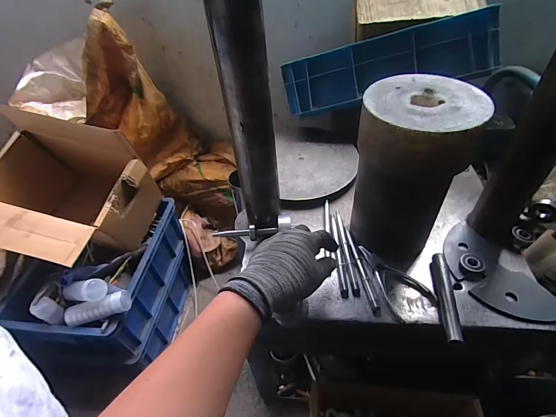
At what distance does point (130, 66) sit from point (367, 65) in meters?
0.62

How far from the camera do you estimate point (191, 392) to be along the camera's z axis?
0.29 metres

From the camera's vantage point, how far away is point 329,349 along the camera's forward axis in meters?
0.80

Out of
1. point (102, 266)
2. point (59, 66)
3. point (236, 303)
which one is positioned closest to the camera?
point (236, 303)

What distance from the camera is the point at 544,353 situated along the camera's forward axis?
562 millimetres

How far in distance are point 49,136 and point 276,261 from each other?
760 millimetres

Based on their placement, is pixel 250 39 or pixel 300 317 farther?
pixel 300 317

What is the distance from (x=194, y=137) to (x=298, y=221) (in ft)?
2.09

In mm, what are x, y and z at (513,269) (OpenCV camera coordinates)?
(369, 96, 495)

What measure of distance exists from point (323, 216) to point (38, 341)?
640mm

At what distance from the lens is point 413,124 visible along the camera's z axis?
0.35 meters

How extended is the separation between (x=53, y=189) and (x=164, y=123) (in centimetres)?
35.8

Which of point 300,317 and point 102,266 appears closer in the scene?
point 300,317

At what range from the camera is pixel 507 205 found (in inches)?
19.61

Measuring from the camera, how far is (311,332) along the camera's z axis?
81.6cm

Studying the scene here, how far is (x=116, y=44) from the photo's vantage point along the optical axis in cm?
81.6

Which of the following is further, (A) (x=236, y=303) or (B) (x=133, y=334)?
(B) (x=133, y=334)

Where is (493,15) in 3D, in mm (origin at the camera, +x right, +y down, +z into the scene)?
(411, -367, 601)

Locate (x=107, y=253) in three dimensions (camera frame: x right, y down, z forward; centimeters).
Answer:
(-48.7, 13.0, 90.3)

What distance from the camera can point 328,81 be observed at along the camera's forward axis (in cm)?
70.3

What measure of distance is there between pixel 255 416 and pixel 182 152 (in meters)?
0.80

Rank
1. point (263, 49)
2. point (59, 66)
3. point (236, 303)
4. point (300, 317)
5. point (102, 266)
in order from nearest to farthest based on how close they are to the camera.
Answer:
1. point (236, 303)
2. point (263, 49)
3. point (300, 317)
4. point (102, 266)
5. point (59, 66)

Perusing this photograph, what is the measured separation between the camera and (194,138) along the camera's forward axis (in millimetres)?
1077
